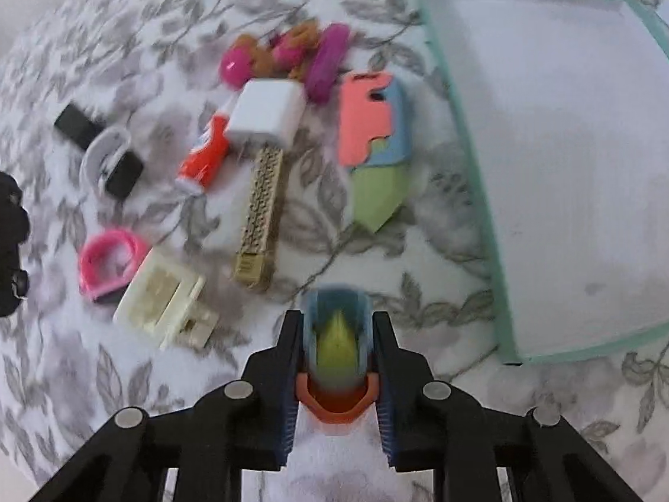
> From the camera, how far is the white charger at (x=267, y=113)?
0.214 m
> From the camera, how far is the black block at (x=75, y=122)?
0.241 m
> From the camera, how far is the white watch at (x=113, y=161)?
0.220 m
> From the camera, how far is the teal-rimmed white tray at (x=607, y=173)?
0.183 m
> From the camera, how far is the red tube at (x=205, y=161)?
0.218 m
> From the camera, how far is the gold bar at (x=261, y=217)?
0.194 m
